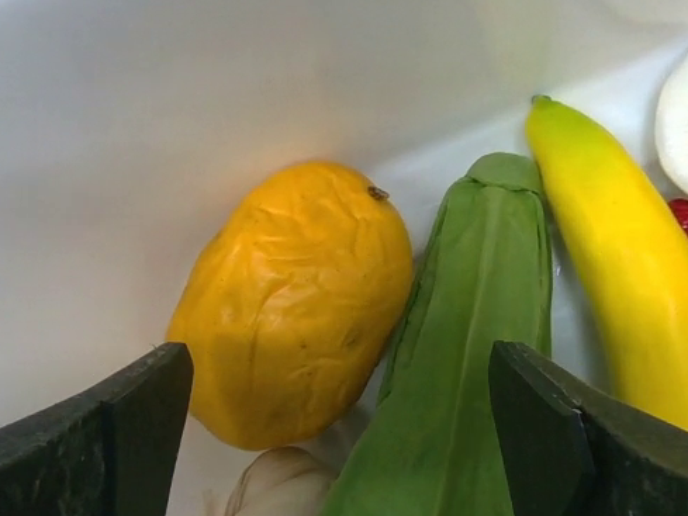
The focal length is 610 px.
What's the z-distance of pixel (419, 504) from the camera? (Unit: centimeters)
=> 14 cm, roughly.
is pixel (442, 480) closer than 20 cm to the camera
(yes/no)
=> yes
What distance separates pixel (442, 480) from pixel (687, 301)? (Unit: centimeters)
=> Roughly 8 cm.
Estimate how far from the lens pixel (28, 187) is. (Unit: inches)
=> It's 5 in away.
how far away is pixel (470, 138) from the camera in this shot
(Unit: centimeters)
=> Estimated at 19 cm.
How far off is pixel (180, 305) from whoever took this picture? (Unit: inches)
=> It's roughly 7 in from the lens.
